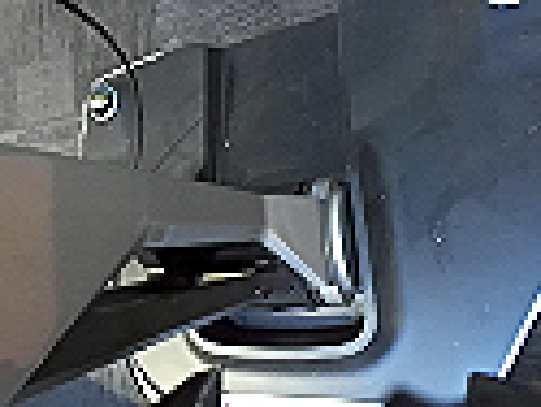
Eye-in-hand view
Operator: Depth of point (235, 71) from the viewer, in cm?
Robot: 56.4 cm
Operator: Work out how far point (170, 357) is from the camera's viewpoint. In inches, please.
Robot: 18.6 in
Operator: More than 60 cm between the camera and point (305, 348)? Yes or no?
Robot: no
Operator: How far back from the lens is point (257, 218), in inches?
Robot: 10.0 in
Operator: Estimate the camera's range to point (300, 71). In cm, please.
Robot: 51.5 cm
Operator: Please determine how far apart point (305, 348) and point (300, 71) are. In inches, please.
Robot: 13.9 in
